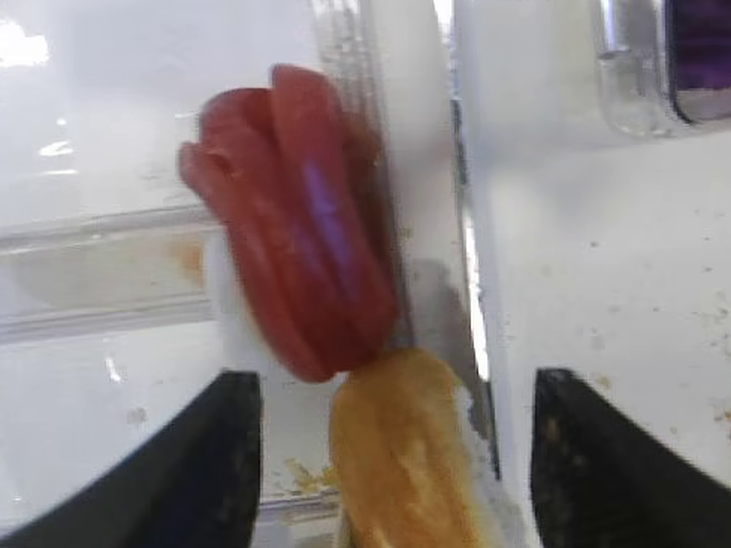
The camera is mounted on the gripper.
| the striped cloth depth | striped cloth not found |
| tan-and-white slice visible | yes |
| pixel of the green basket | no green basket in this image |
